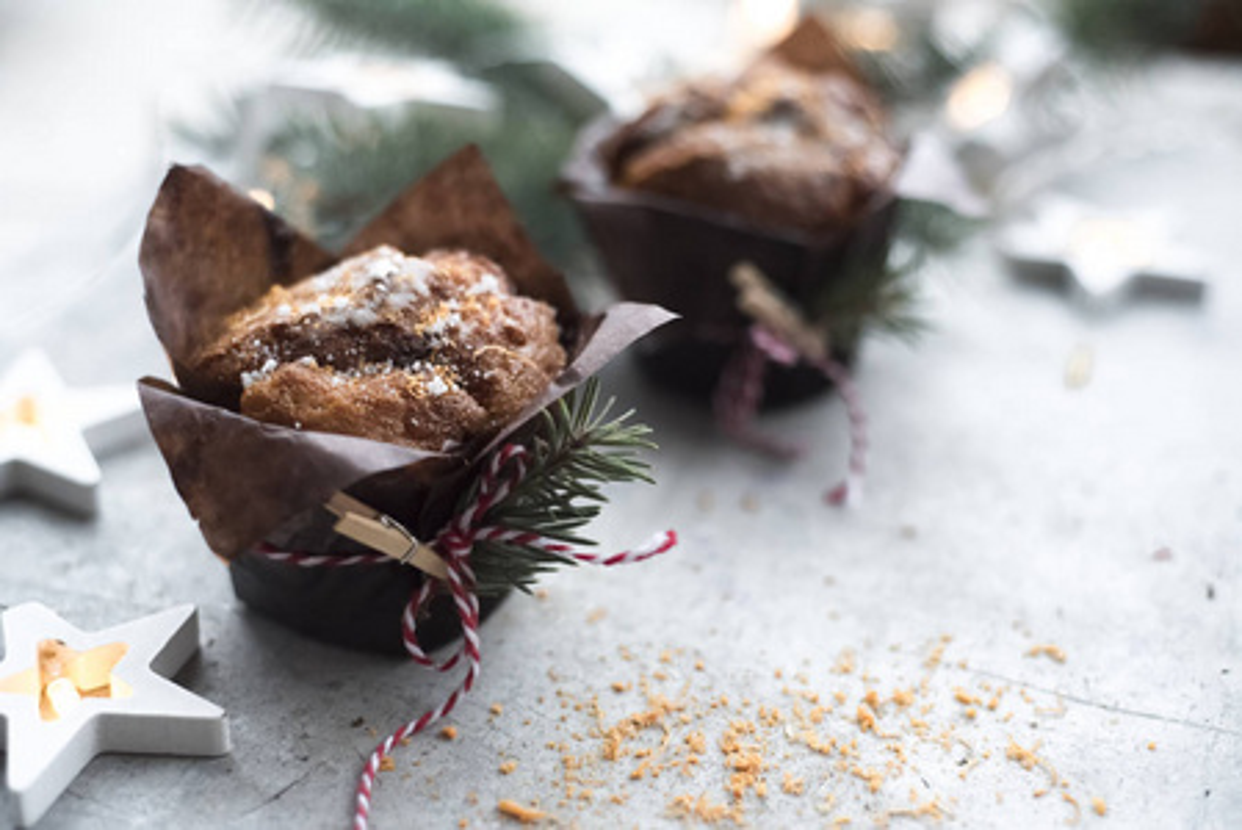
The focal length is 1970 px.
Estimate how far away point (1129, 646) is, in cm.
40.2
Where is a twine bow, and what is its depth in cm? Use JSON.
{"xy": [784, 349], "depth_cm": 45.4}
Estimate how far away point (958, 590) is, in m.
0.42
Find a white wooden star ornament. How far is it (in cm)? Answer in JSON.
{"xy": [1102, 255], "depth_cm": 53.7}
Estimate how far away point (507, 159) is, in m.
0.49
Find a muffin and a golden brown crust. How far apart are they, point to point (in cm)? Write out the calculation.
Muffin: at (355, 380), depth ≈ 36.9 cm
Golden brown crust: at (391, 349), depth ≈ 37.5 cm
Gap in the image plane ≈ 0.8 cm
Depth gap = 37.5 − 36.9 = 0.6 cm
Straight-line distance = √(gap in the image plane² + depth gap²) = √(0.8² + 0.6²) = 1.0 cm
